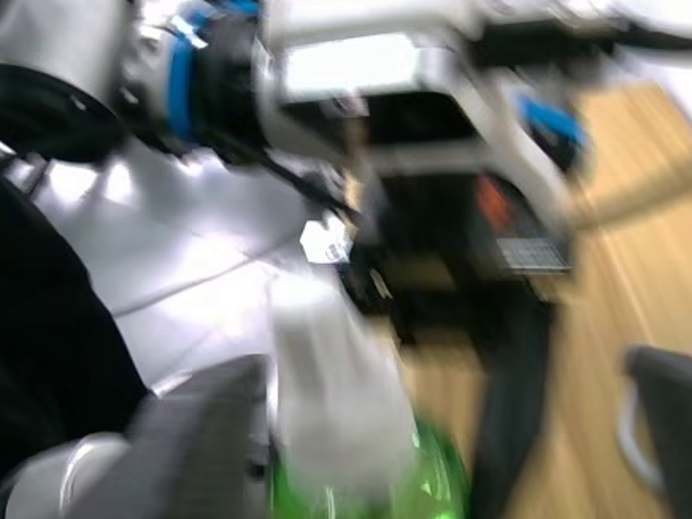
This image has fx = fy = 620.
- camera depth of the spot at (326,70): 14.2cm
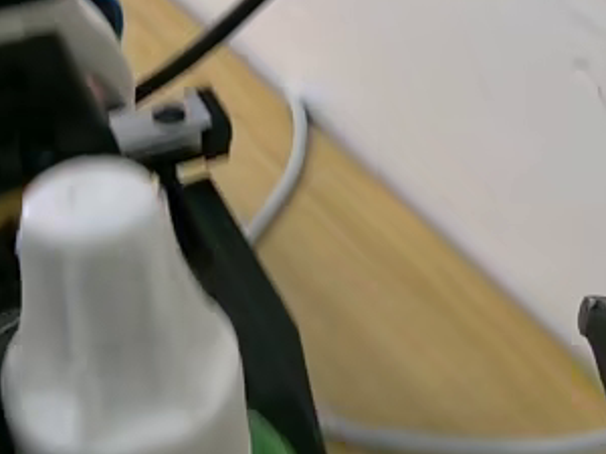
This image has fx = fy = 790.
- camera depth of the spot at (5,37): 14.1cm
